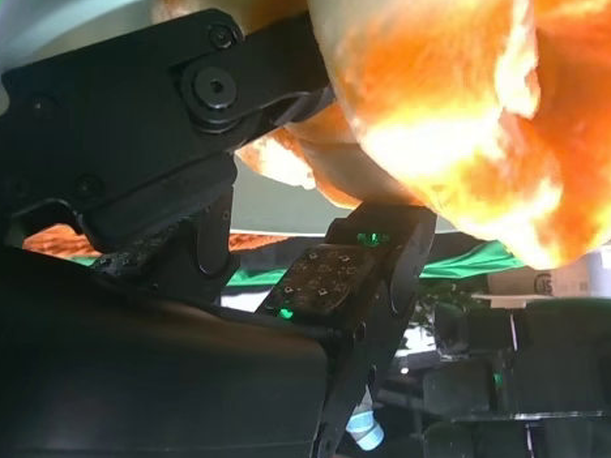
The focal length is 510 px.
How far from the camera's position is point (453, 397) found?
202 mm

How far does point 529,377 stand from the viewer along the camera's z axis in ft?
0.63

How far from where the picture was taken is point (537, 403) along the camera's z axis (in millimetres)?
191

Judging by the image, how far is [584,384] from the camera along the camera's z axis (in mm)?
183
